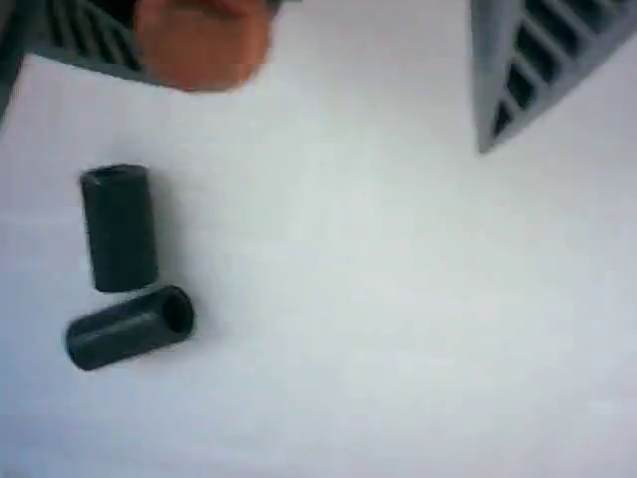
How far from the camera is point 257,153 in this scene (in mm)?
259

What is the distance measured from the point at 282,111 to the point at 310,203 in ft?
0.182

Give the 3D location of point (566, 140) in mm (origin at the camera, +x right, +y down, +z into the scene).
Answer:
(132, -52, 241)

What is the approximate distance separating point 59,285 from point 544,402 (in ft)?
0.863

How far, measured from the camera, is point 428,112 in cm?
24.9

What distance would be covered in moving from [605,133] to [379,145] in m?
0.118

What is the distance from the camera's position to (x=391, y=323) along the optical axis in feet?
0.804

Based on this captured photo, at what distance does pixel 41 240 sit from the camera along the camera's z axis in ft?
0.797

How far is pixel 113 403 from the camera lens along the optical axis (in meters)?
0.215

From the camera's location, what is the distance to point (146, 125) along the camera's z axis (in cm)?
26.1

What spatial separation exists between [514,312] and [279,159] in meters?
0.156

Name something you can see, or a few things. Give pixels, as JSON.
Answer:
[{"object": "sleeves", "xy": [120, 240]}]

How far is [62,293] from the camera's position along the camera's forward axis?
0.233 metres

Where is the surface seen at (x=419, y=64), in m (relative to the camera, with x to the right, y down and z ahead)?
(0.056, -0.096, 0.247)

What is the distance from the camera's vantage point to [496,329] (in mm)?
246
